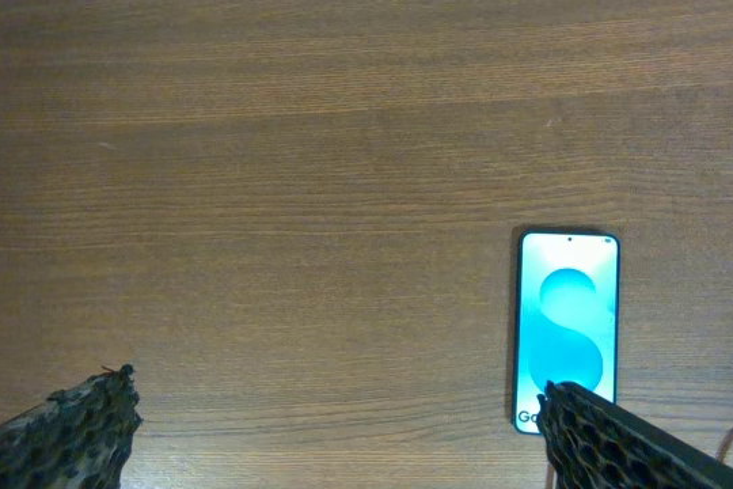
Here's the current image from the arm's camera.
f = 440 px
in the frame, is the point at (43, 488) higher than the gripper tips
no
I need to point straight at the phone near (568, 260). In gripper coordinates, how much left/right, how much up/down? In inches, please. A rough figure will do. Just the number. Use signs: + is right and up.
7, -4
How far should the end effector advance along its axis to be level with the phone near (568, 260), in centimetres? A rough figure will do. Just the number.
23
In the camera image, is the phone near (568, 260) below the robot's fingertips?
no
